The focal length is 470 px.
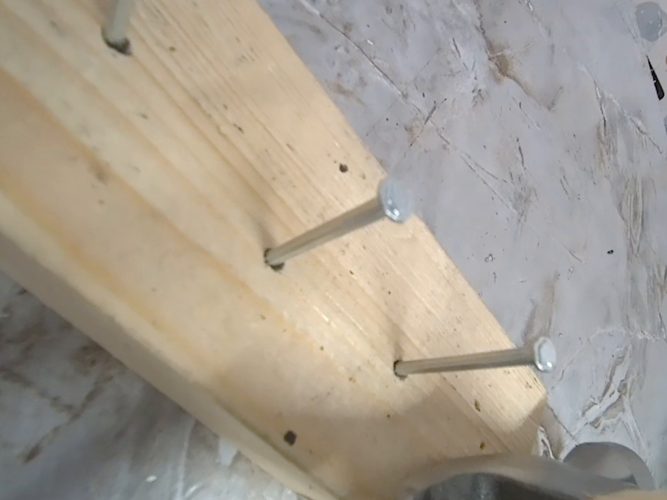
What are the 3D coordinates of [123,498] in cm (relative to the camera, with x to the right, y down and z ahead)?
(-5.2, 5.9, 12.5)

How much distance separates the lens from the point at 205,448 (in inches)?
5.44

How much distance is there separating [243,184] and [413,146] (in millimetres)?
115

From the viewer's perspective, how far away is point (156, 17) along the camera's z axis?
0.107 metres

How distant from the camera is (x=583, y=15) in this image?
13.64 inches

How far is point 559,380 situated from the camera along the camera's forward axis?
0.834 feet

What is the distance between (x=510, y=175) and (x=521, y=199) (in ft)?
0.049

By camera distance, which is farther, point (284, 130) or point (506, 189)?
point (506, 189)

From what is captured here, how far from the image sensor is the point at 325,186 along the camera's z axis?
0.127 metres

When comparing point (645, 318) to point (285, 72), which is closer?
point (285, 72)

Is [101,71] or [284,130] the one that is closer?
[101,71]

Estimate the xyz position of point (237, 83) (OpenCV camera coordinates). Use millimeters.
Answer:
(-22, -36, 116)

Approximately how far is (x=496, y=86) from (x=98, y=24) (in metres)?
0.212

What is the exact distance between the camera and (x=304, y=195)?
12.3cm

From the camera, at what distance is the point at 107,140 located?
98mm

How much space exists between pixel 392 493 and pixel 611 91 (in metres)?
0.363

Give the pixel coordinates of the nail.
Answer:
(468, 362)

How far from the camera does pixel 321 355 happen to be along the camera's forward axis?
0.118 m
